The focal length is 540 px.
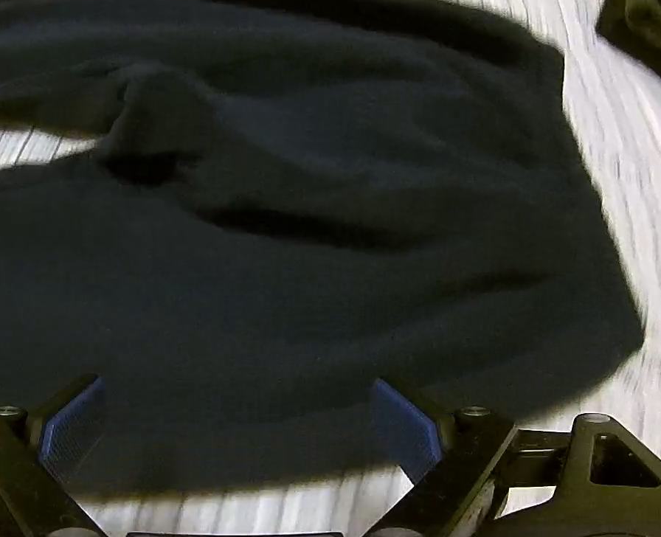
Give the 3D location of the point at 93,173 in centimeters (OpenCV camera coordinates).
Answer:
(-12.4, -5.0, 26.9)

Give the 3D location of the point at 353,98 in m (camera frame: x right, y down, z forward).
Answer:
(0.014, -0.093, 0.297)

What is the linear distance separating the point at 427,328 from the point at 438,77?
0.476 ft

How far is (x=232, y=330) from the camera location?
25.3cm

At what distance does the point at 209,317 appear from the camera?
0.835 ft

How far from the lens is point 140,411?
23.4 cm

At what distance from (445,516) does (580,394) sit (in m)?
0.227

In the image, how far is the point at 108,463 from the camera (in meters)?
0.226

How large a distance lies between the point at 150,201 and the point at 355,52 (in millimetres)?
146

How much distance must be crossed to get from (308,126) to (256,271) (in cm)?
8.4

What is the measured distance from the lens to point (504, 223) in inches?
10.71

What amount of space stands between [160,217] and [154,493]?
0.443ft

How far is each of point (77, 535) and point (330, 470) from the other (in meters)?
0.195

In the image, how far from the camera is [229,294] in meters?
0.259

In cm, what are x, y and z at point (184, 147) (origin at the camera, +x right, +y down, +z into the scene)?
(-7.3, -6.2, 26.9)

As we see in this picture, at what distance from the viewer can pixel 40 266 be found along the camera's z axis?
0.255m

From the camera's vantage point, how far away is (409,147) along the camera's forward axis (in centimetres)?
28.6

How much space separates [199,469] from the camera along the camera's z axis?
0.231m
